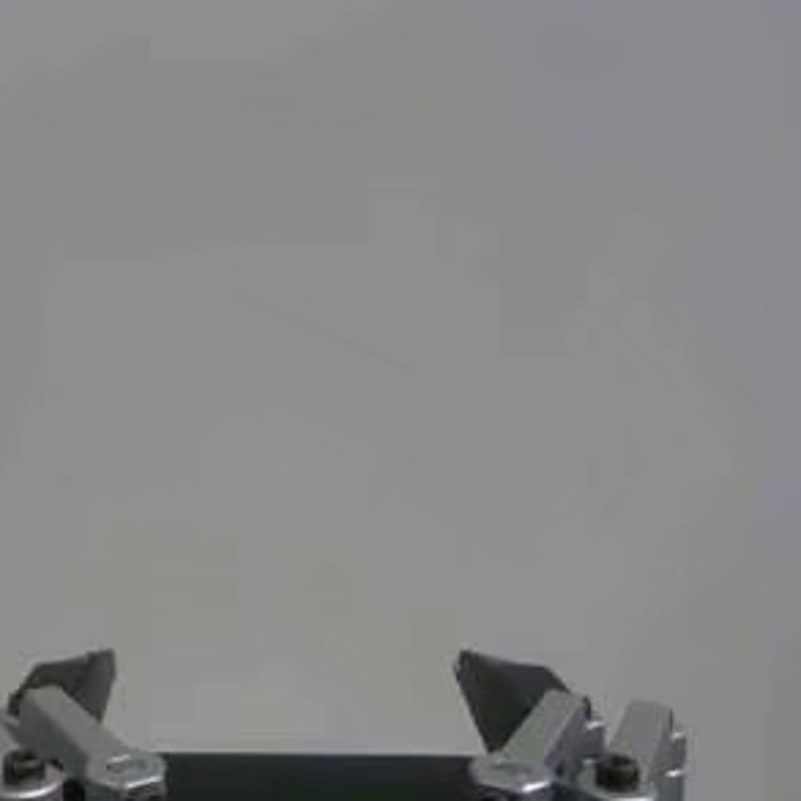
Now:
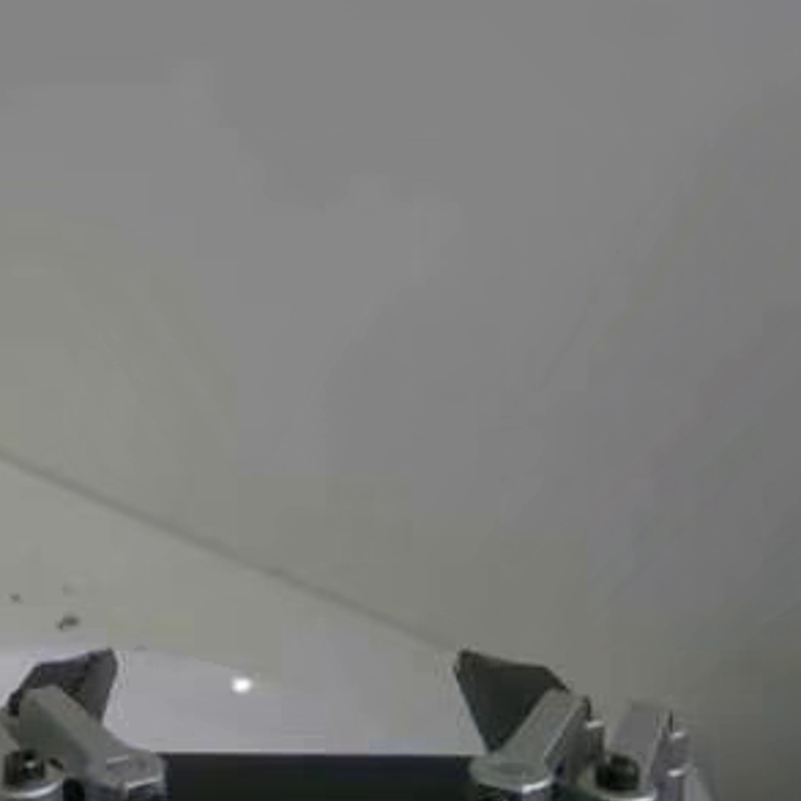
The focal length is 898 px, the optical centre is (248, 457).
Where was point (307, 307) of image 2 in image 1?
[539, 637]
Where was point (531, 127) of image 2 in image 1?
[736, 414]
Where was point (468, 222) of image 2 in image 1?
[695, 521]
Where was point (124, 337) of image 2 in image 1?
[352, 698]
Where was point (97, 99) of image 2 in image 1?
[276, 474]
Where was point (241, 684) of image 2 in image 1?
out of view
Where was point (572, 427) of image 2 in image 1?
out of view
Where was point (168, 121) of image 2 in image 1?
[350, 481]
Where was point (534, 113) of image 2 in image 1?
[735, 400]
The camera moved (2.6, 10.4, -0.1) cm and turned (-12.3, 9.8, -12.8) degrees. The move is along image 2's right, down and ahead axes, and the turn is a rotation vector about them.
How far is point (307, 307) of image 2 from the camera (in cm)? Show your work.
In image 1: (539, 637)
Lens distortion: small
Corrected for the turn = (539, 637) rotated by (12.3, -9.8, 12.8) degrees = (349, 480)
Shift in y = 480 - 307 = 173 px
Pixels from centre = 480 - 457 = 23 px
Depth = (focal length · move down - pixels from centre · move ahead) / shift = (898 · 10.4 - 23 · (-0.1)) / 173 = (9339.2 - (-2.3)) / 173 = 9341.5 / 173 = 54.0 cm
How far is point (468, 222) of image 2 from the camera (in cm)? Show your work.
In image 1: (695, 521)
Lens distortion: small
Corrected for the turn = (695, 521) rotated by (12.3, -9.8, 12.8) degrees = (514, 406)
Shift in y = 406 - 222 = 184 px
Pixels from centre = 406 - 457 = -51 px
Depth = (focal length · move down - pixels from centre · move ahead) / shift = (898 · 10.4 - (-51) · (-0.1)) / 184 = (9339.2 - 5.1) / 184 = 9334.1 / 184 = 50.7 cm
